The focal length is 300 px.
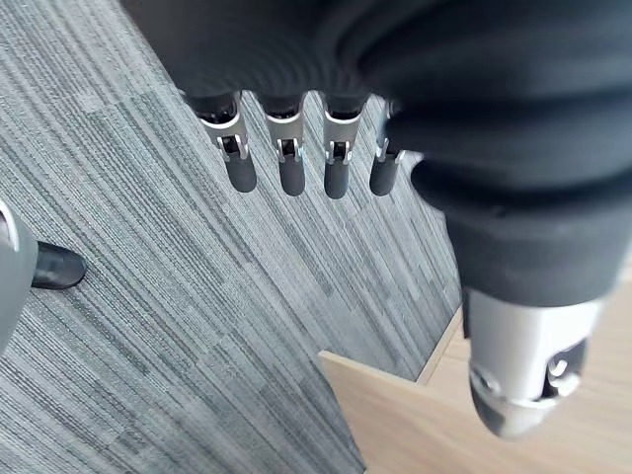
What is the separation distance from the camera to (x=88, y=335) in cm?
49.6

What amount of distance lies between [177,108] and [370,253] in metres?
0.61

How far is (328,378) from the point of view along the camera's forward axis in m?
0.72

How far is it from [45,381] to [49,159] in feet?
1.14

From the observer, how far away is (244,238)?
2.184 ft

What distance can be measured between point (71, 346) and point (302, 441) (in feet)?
1.76

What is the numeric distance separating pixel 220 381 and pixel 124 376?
0.17 meters

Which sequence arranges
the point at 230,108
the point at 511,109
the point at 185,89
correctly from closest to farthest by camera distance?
the point at 511,109 < the point at 185,89 < the point at 230,108

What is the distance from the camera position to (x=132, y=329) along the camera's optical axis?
534 millimetres

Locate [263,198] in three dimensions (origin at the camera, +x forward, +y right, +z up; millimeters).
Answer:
(698, -145, 111)

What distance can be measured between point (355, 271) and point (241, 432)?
47.8cm

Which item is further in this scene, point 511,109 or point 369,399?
point 369,399

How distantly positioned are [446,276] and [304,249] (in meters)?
0.67

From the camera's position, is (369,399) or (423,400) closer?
(423,400)

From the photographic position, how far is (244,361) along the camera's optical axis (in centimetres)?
65.5

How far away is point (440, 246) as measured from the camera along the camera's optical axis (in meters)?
1.15

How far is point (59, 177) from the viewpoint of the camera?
0.48 m

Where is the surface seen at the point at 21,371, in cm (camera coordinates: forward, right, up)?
(44.4, -45.6, -18.7)

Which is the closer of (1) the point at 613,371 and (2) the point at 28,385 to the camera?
(2) the point at 28,385

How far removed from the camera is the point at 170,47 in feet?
0.17

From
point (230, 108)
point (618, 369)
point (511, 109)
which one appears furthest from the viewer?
point (618, 369)

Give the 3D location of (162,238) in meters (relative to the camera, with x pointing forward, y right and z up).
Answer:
(0.568, -0.308, 0.015)

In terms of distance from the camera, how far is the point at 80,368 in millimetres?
487
